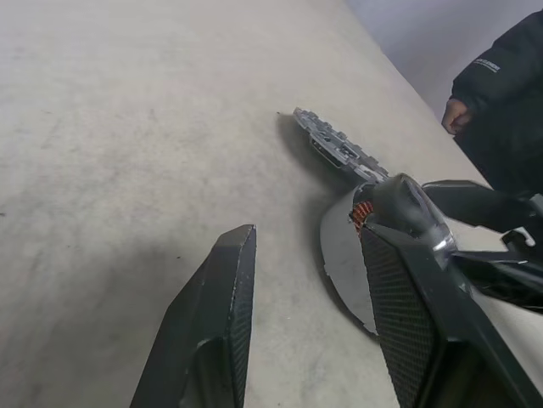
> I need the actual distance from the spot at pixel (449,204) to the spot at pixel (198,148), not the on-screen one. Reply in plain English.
The straight-line distance between the spot at pixel (449,204) and the spot at pixel (198,148) is 6.1 in.
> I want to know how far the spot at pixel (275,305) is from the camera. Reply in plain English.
Seen from the camera, the spot at pixel (275,305) lies at a depth of 5.5 in.
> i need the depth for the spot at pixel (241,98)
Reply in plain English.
The depth of the spot at pixel (241,98) is 8.9 in.
